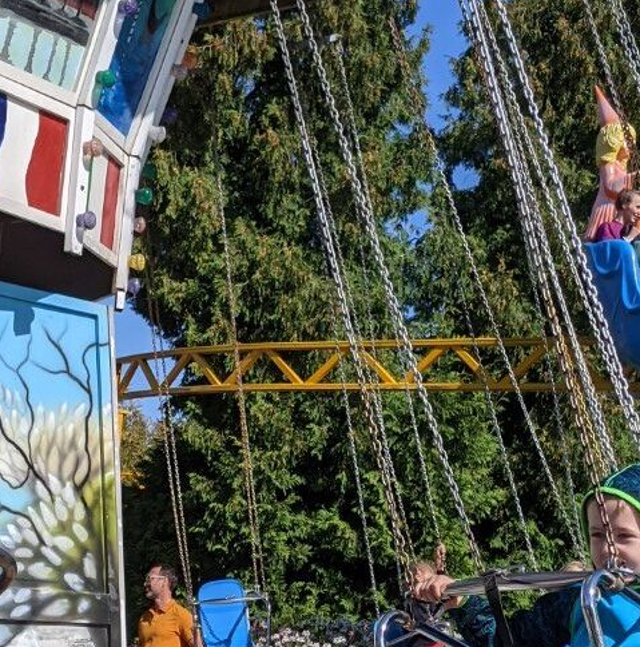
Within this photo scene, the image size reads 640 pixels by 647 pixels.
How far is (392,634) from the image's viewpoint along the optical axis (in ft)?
15.9

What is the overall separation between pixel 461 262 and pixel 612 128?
7.97 meters

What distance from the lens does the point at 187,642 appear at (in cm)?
990

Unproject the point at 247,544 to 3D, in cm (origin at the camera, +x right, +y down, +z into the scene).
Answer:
(-84, 257, 1950)

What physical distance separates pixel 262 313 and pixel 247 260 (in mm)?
678

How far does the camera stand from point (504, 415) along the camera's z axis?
20951 millimetres

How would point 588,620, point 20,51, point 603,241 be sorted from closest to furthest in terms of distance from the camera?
1. point 588,620
2. point 20,51
3. point 603,241

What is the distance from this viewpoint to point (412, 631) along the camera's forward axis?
455 cm

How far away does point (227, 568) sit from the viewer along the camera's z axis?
1953 cm

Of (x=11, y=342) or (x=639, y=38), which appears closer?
(x=11, y=342)

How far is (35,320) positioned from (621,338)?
6540 mm

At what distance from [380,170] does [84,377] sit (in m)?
13.8

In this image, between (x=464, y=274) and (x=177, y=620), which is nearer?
(x=177, y=620)

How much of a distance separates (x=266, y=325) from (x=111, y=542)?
12.7m

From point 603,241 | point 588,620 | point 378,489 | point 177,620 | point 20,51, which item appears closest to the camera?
point 588,620

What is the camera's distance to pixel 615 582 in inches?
159

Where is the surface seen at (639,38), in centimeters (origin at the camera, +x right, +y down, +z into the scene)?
(425, -379, 2232)

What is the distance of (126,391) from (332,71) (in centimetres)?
607

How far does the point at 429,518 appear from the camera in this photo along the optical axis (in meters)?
19.3

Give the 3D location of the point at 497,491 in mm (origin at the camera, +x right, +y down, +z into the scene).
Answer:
(2128, 2007, 20014)

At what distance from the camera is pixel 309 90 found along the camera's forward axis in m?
20.9

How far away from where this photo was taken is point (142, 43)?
24.4ft

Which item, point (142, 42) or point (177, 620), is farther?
point (177, 620)
